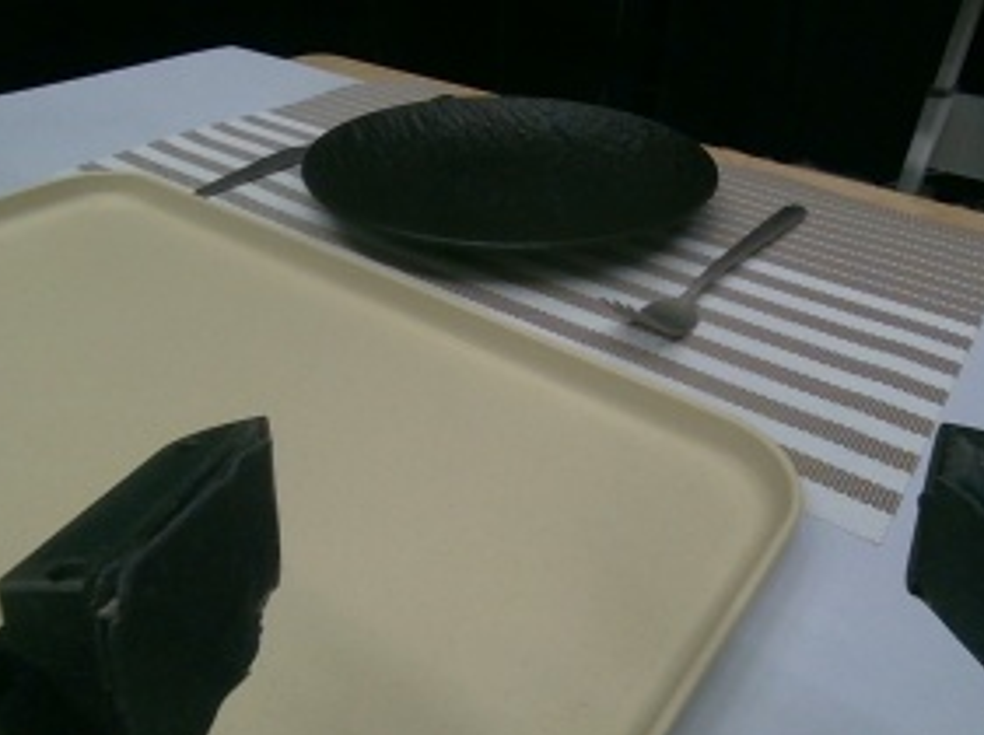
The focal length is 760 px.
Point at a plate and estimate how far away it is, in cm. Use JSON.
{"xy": [513, 166], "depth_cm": 41.5}
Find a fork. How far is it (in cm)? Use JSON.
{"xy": [705, 274], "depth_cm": 33.4}
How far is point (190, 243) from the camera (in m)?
0.346
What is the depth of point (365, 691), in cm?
17.5
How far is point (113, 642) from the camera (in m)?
0.061
